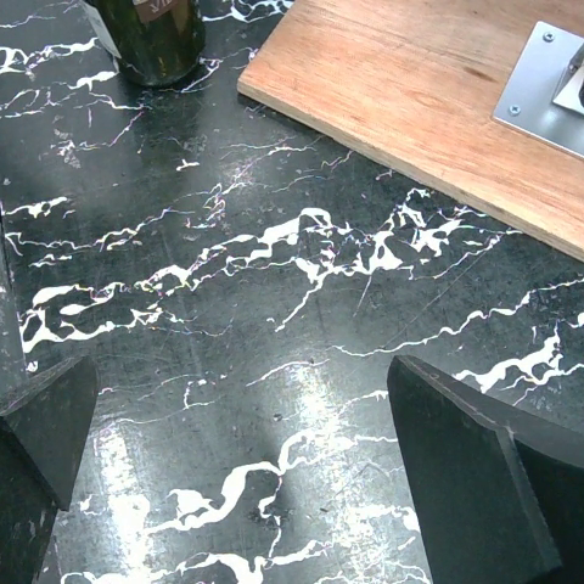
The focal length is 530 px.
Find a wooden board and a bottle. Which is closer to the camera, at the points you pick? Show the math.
Wooden board: pixel (382, 69), depth: about 38.2 cm
Bottle: pixel (150, 31), depth: about 34.5 cm
Comparison: 34.5 < 38.2
Closer: bottle
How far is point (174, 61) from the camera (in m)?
0.368
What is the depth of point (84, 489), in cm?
30.6
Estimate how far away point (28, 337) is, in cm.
33.4
